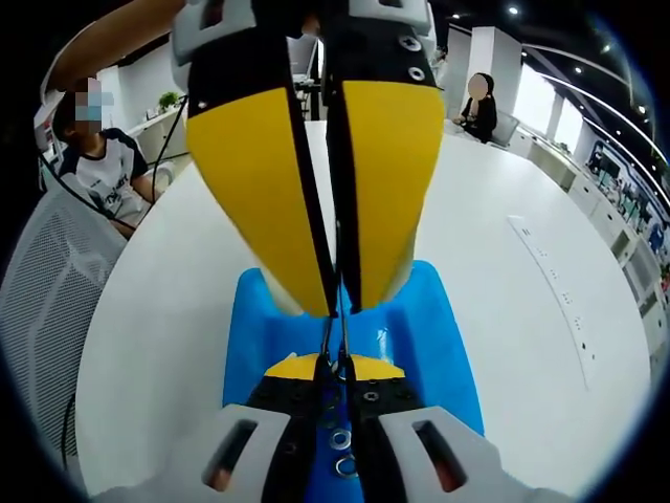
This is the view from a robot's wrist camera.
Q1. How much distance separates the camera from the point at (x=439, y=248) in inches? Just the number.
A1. 8.6

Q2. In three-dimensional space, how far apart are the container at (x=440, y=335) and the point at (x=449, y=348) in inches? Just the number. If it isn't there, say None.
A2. 0.5

